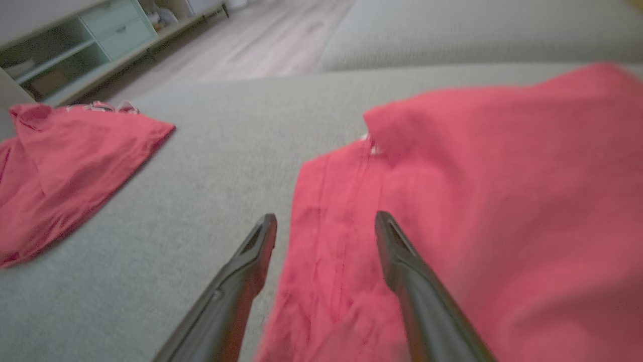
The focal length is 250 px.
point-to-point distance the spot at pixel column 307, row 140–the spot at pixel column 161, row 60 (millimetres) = 2422
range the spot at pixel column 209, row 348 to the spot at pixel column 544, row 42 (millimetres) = 524
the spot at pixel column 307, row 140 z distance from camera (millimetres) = 225
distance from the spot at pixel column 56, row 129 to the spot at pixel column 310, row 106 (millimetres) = 282
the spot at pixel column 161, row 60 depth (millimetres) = 1962
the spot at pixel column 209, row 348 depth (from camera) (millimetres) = 61
